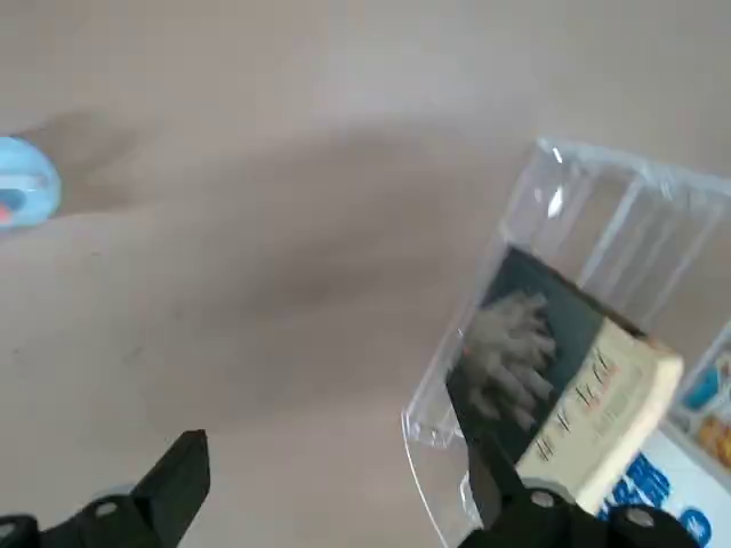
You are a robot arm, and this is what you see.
Query: How far off is the surface at (x=150, y=53) from whoever took this picture?
(A) 774mm (B) 378mm
Result: B
Query: Based on this photo, what's the distance between the surface at (x=51, y=417) and the long three-layer storage rack @ (x=605, y=204)?
(A) 922mm (B) 1347mm (C) 632mm
Result: C
Query: Measured from the camera, is the long three-layer storage rack @ (x=605, y=204) farther than the book @ (x=538, y=365)?
(A) No (B) Yes
Result: B
Query: Could you tell me how far apart the surface at (x=543, y=192) and the surface at (x=240, y=262) really are?
(A) 955mm (B) 530mm (C) 294mm
Result: C
Query: Looking at this photo, what's the depth of the surface at (x=192, y=251)?
(A) 118mm (B) 434mm (C) 832mm (D) 226mm
Result: B
Query: nearer the camera? the surface at (x=543, y=192) or the surface at (x=486, y=460)
(A) the surface at (x=543, y=192) (B) the surface at (x=486, y=460)
Result: B
